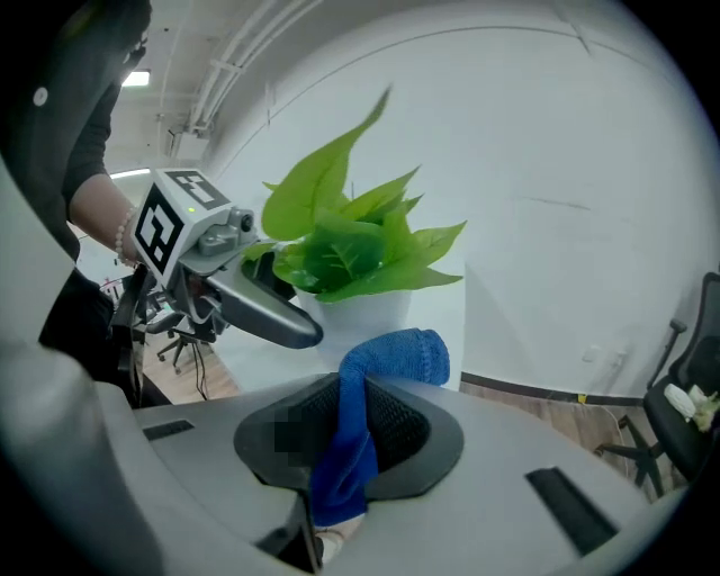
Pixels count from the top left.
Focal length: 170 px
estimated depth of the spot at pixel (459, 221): 0.706 meters
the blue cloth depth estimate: 0.078 meters
